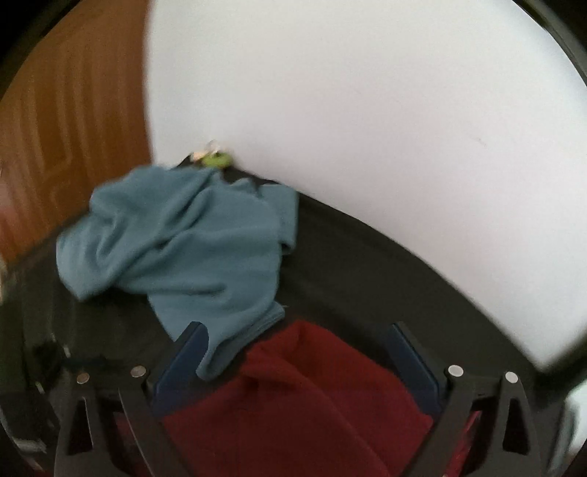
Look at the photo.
Looking at the white wall seen at (367, 110) and pixel (325, 374), the one further back is the white wall seen at (367, 110).
In camera coordinates, pixel (446, 199) has a depth of 24.7 cm.
Looking through the camera, the table seen at (367, 264) is about 28.2 cm away.
The z-distance from the camera to pixel (327, 325) is 22.0 cm.
The depth of pixel (456, 211) is 24.3 cm.
The estimated depth of pixel (322, 198) from the camera is 39.2 cm.
